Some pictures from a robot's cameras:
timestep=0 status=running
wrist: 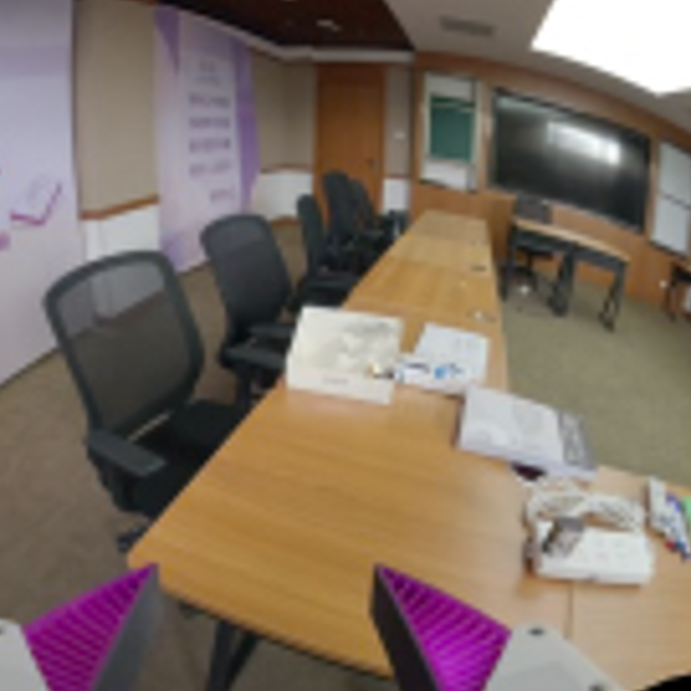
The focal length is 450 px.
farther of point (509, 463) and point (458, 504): point (509, 463)
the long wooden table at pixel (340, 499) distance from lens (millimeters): 640
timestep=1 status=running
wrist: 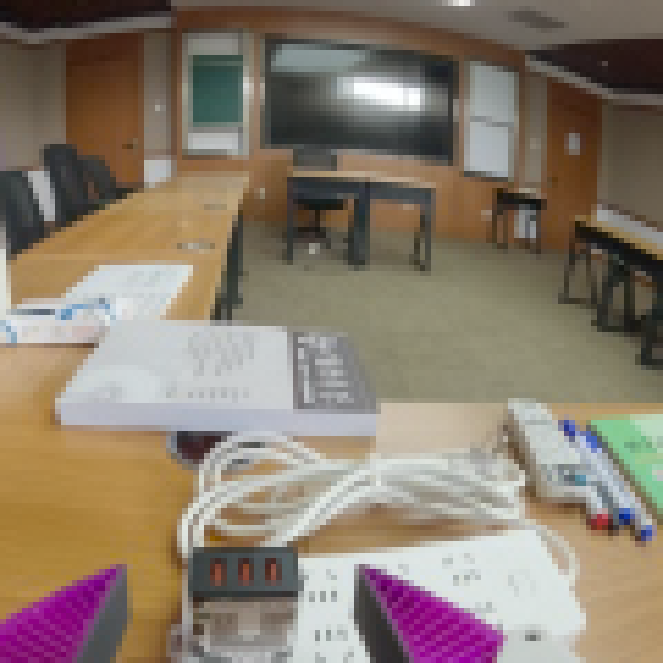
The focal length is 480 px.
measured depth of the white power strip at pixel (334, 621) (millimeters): 207
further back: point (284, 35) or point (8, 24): point (284, 35)
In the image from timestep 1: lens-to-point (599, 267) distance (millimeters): 5123
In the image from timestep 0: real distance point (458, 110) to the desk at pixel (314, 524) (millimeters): 5673
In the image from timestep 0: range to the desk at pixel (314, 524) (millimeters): 589
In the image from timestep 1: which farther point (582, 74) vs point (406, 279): point (582, 74)
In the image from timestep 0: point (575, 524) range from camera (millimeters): 518
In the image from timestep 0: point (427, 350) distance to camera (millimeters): 1117
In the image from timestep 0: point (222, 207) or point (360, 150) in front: point (222, 207)
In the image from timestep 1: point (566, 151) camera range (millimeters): 5701
